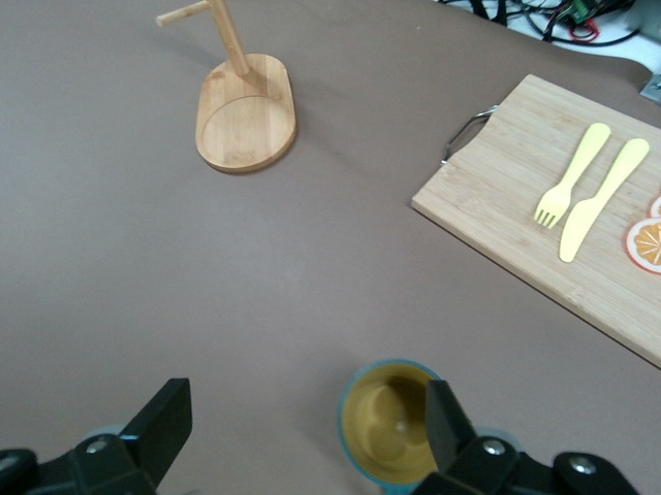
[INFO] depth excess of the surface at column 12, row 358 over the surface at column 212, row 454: 7.3 centimeters
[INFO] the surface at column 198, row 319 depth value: 43.1 centimeters
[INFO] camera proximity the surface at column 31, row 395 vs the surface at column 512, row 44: the surface at column 31, row 395
